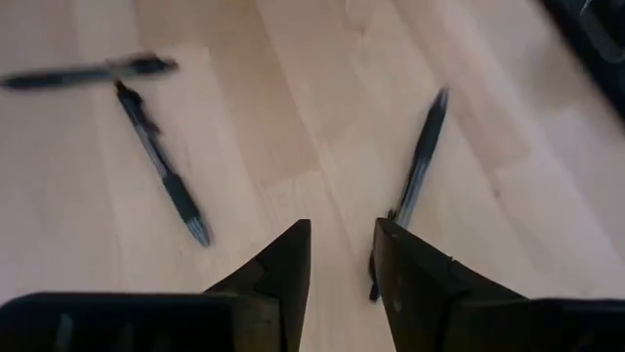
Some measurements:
* **the pen near 131,101 depth from viewpoint:** 22.8 cm
* **the pen near 131,101 left or right of hand:** left
